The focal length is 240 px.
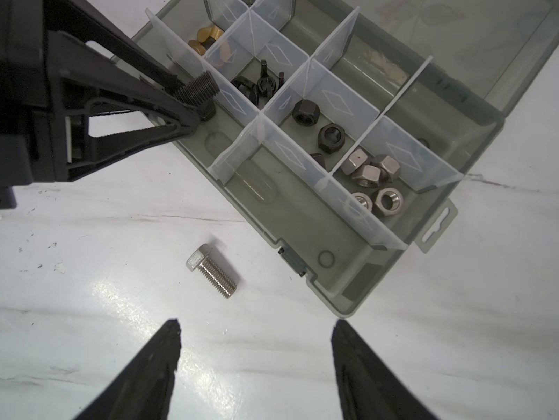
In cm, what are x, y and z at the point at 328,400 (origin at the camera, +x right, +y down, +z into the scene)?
(4.1, 15.5, 21.5)

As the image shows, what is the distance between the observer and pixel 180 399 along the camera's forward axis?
0.684 ft

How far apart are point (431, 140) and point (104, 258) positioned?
0.350 meters

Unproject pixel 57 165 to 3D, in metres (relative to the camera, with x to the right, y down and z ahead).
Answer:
(-0.096, -0.018, 0.091)

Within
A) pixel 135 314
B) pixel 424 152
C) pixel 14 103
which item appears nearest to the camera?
pixel 14 103

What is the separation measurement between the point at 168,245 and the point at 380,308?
211mm

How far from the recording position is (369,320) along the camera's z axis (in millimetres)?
225

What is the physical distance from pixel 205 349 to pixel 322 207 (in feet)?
0.551

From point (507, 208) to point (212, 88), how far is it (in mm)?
285

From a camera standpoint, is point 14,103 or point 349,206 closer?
point 14,103

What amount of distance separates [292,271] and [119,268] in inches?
6.85

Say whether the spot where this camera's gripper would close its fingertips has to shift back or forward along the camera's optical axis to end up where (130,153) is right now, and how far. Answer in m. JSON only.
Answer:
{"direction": "forward", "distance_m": 0.036}

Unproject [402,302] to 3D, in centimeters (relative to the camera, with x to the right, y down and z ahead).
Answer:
(11.1, 7.8, 22.9)

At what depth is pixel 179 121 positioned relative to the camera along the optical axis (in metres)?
0.141

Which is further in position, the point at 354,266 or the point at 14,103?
the point at 354,266

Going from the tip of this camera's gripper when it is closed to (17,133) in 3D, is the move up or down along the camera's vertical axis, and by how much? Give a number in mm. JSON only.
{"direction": "up", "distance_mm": 73}

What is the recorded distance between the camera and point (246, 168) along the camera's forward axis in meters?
0.242

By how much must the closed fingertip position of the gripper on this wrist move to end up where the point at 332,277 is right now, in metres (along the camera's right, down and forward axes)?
(0.058, 0.010, 0.132)

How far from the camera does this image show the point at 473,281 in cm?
23.4

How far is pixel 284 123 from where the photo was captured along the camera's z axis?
0.250 meters

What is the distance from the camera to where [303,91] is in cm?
23.5

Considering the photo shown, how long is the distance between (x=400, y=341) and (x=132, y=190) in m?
0.293

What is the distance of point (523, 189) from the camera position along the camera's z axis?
0.249 meters

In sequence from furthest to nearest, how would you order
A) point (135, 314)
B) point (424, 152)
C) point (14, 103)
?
point (135, 314)
point (424, 152)
point (14, 103)

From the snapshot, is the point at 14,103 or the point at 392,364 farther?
the point at 392,364

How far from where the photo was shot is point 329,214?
237mm

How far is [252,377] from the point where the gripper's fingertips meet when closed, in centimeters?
15.1
